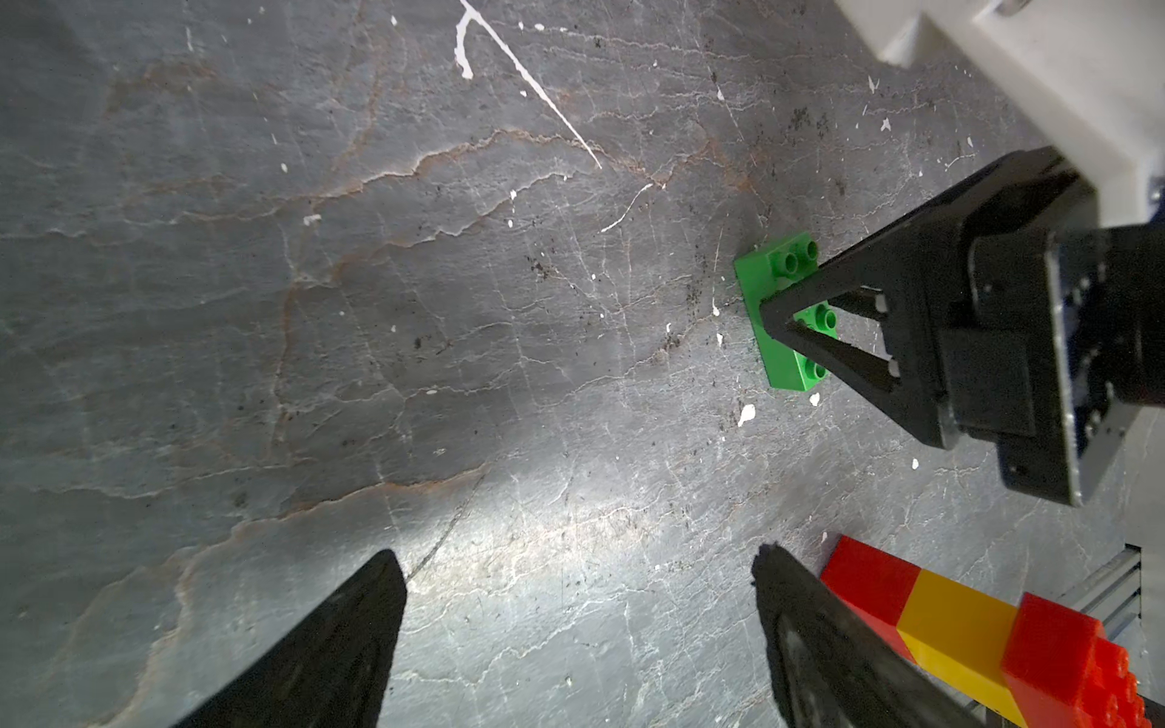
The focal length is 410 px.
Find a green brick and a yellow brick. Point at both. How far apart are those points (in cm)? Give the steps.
Green brick: pixel (774, 266), depth ≈ 17.9 cm
Yellow brick: pixel (956, 623), depth ≈ 17.5 cm
Gap in the image plane ≈ 16.4 cm
Depth gap = 17.9 − 17.5 = 0.4 cm
Distance = √(gap in the image plane² + depth gap²) = √(16.4² + 0.4²) = 16.4 cm
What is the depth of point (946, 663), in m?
0.175
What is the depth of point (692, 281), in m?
0.181
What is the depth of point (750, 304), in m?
0.193
